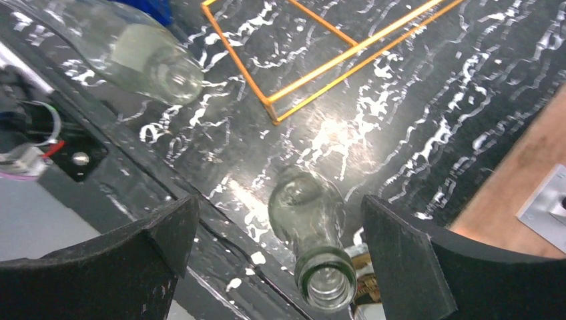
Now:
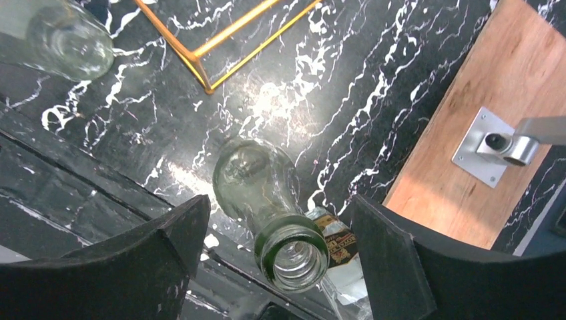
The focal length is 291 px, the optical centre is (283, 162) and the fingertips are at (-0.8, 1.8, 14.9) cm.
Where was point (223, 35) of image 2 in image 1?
[297, 84]
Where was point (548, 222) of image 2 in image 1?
out of view
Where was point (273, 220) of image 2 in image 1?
[314, 247]
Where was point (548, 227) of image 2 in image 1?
out of view
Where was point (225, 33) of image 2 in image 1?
[299, 82]
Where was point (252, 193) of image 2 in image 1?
[300, 221]
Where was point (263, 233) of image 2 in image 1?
[304, 257]
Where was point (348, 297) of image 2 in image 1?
out of view
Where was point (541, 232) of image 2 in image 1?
out of view
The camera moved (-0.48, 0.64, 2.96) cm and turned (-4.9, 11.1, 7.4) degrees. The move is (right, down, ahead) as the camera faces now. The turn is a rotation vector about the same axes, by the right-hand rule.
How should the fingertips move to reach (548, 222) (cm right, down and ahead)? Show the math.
In image 1: out of view, so can't triangulate
Estimated depth ~ 18.5 cm
Right of the camera ~ 17.1 cm
Down from the camera ~ 3.8 cm
Offset = (right, down, depth) - fingertips = (17.1, 3.8, 18.5) - (-0.8, 1.8, 14.9) = (17.9, 2.0, 3.6) cm
Is that point where the fingertips would close? no
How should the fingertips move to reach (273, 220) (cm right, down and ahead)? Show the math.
In image 1: (314, 247)
Lens distortion: small
Corrected for the turn = (314, 247) rotated by (4.9, -11.1, -7.4) degrees = (266, 219)
Parallax in x = 266 - 273 = -7 px, too small to triangulate
Estimated depth ~ 13.6 cm
Right of the camera = (x - centre x) * depth / focal length = (273 - 283) * 13.6 / 291 = -0.5 cm
Down from the camera = (y - centre y) * depth / focal length = (220 - 162) * 13.6 / 291 = 2.7 cm
Offset = (right, down, depth) - fingertips = (-0.5, 2.7, 13.6) - (-0.8, 1.8, 14.9) = (0.3, 0.9, -1.3) cm
Is that point where the fingertips would close? yes
